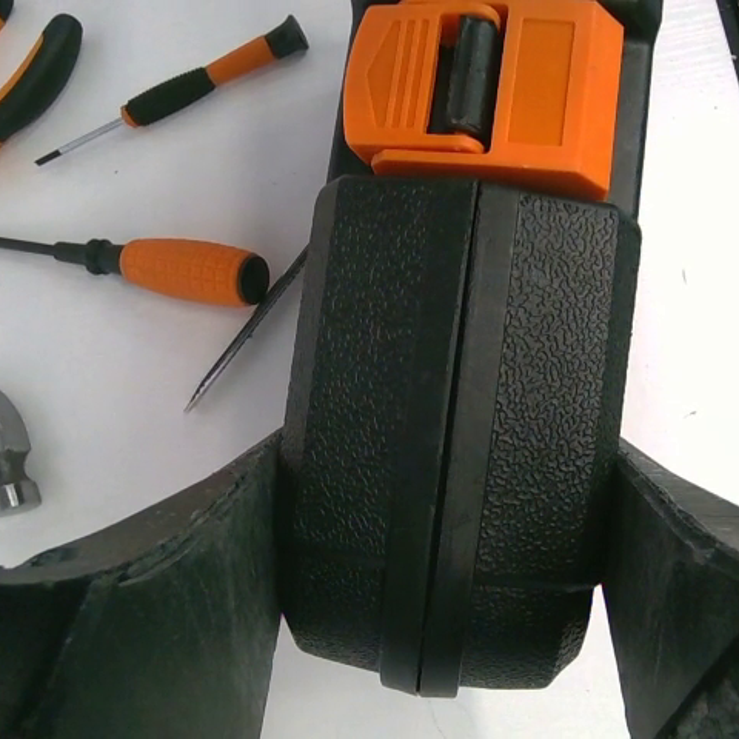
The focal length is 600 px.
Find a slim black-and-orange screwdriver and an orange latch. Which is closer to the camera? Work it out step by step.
Slim black-and-orange screwdriver: at (173, 96), depth ≈ 28.1 cm
Orange latch: at (551, 50), depth ≈ 11.2 cm
Compare the depths: 11.2 < 28.1
Closer to the camera: orange latch
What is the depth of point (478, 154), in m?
0.111
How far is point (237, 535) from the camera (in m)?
0.102
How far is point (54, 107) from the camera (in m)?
0.298
